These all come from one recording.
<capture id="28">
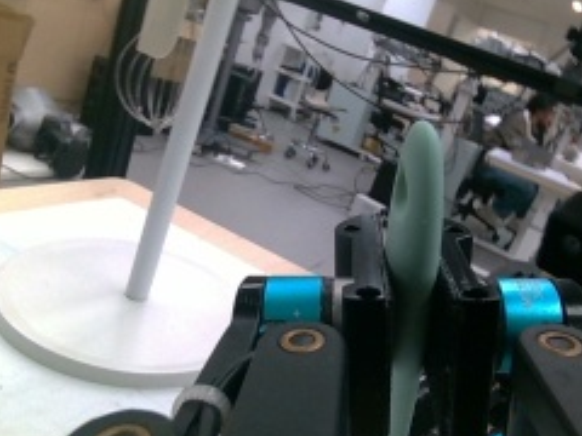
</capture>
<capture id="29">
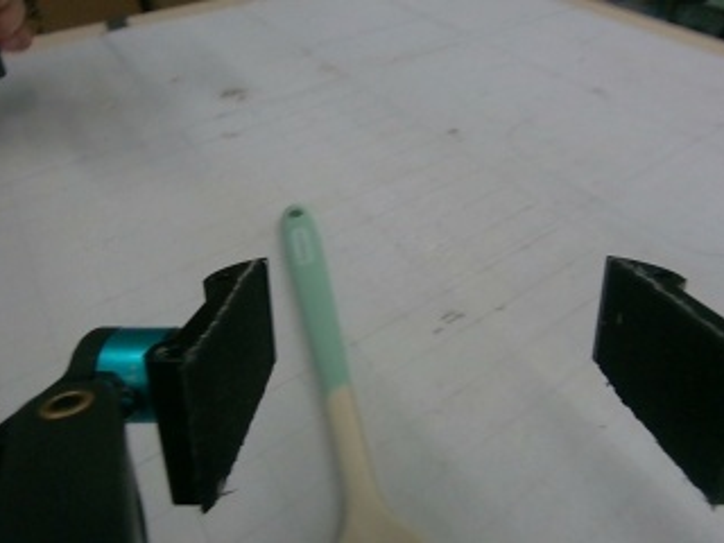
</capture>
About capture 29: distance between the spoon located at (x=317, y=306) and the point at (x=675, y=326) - 0.144 metres.
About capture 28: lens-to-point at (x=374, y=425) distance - 0.084 metres.
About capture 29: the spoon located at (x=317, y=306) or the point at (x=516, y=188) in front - The spoon located at (x=317, y=306).
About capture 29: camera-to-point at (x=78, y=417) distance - 0.060 metres.
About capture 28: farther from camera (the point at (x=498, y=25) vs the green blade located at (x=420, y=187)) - The point at (x=498, y=25).
